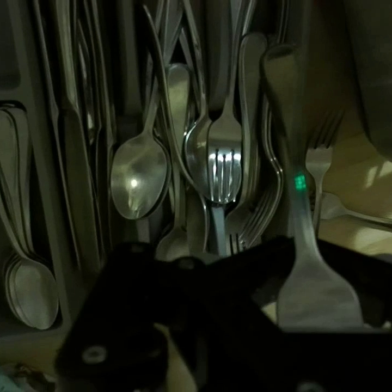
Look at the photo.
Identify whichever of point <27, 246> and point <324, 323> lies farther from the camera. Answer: point <27, 246>
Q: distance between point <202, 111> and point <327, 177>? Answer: 14.4 centimetres
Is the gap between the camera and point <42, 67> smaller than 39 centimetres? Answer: yes
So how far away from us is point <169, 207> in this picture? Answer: 32.3 centimetres
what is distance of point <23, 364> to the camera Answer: 37.4 centimetres
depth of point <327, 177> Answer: 36.9 centimetres
